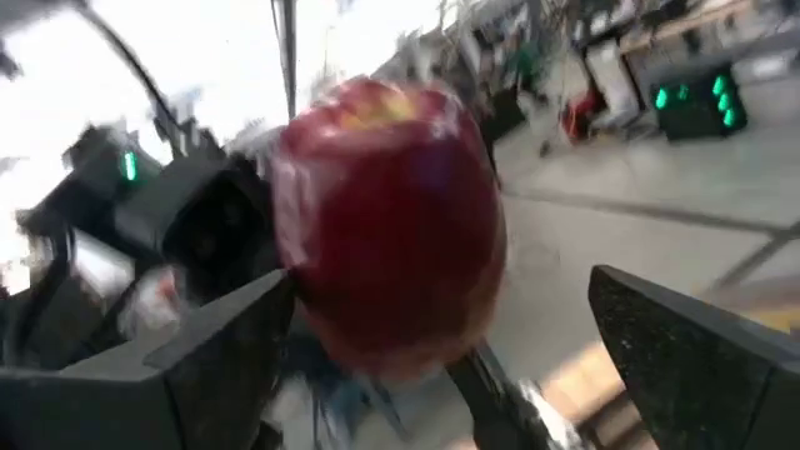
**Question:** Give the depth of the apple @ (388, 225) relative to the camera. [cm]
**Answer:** 10.4cm.

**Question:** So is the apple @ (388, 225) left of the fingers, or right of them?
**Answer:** I'm going with left.

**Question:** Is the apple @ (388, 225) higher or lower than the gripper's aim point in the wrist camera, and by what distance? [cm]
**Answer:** Looks like 1.9cm up.

